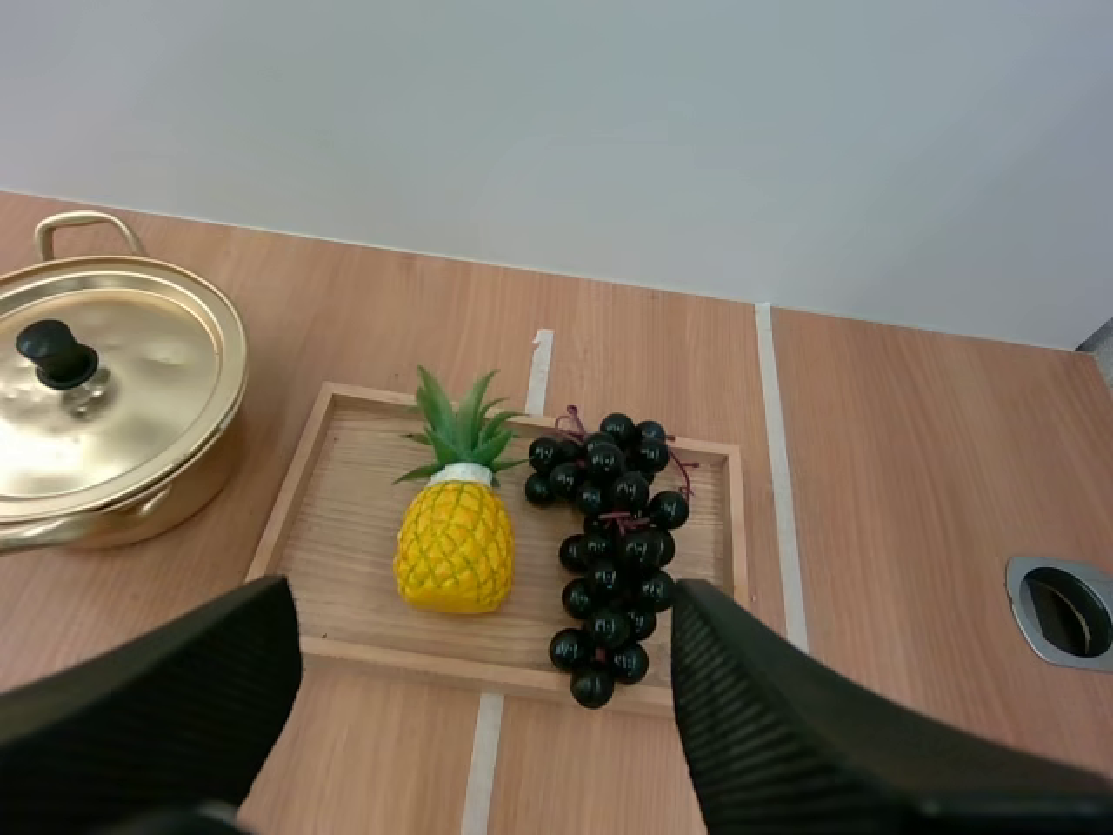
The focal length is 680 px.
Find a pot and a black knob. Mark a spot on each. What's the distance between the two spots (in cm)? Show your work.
Pot: pixel (122, 347), depth ≈ 34.8 cm
Black knob: pixel (63, 360), depth ≈ 31.9 cm
Offset across the image ≈ 1.4 cm
Depth offset = 34.8 - 31.9 = 2.9 cm
Straight-line distance = sqrt(offset across the image^2 + depth offset^2) = sqrt(1.4^2 + 2.9^2) = 3.2 cm
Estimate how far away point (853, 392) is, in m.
0.484
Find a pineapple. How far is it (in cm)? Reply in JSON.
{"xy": [454, 557], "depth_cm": 31.5}
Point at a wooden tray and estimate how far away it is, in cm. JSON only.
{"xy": [334, 522], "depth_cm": 37.8}
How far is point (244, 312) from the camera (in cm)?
46.5
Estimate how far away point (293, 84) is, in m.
0.412
